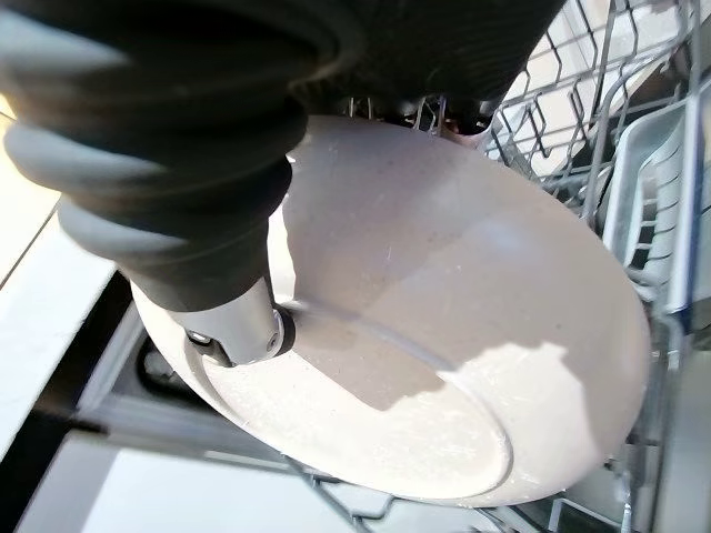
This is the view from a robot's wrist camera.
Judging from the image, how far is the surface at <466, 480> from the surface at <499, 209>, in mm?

Just about 117 mm.

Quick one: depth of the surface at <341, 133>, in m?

Depth: 0.101 m.

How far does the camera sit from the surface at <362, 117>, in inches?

It's about 4.2 in away.

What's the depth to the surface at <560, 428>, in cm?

I'd estimate 11.0 cm.

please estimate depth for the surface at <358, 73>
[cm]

8.0 cm or so.

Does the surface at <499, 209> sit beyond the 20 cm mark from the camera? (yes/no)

no

